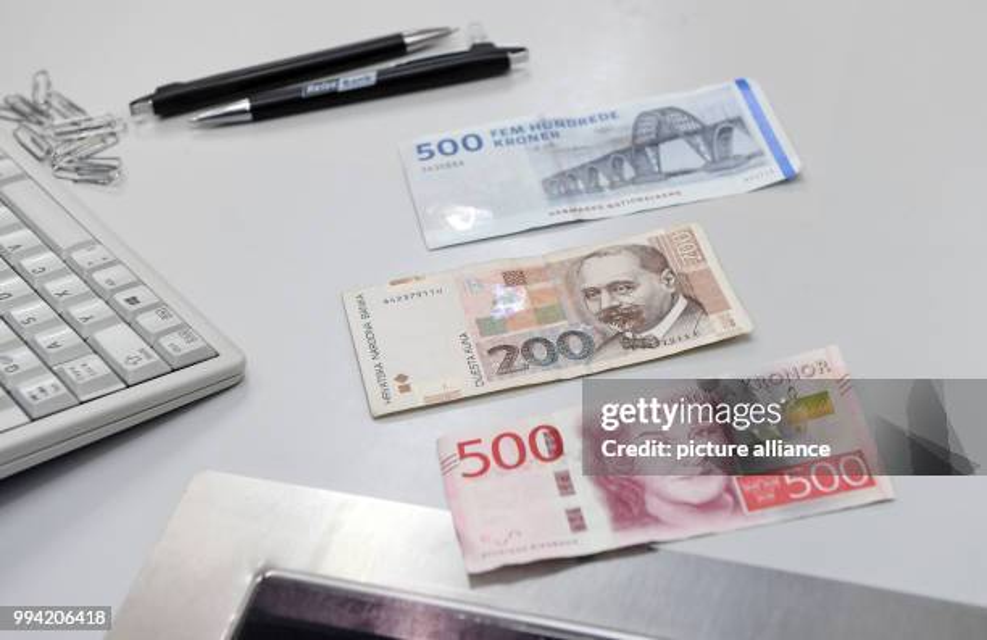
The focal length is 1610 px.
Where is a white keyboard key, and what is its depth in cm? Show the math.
Position in the image: (128, 353)
Endpoints: (95, 332), (160, 374)
Span in the image = sqrt((160 - 95)^2 + (374 - 332)^2) = 77 px
Actual span ≈ 2.7 cm
Depth = focal length * actual span / span in the image = 1610 * 2.7 / 77 = 56.5 cm
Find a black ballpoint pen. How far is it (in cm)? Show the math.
Position in the image: (368, 84)
Endpoints: (191, 120), (526, 52)
Span in the image = sqrt((526 - 191)^2 + (120 - 52)^2) = 342 px
Actual span ≈ 14.4 cm
Depth = focal length * actual span / span in the image = 1610 * 14.4 / 342 = 67.8 cm
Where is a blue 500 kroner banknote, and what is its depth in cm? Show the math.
Position in the image: (595, 163)
Endpoints: (412, 192), (782, 134)
Span in the image = sqrt((782 - 412)^2 + (192 - 134)^2) = 375 px
Actual span ≈ 15.2 cm
Depth = focal length * actual span / span in the image = 1610 * 15.2 / 375 = 65.3 cm
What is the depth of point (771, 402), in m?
0.57
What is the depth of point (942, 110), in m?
0.67
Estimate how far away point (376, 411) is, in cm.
56.9
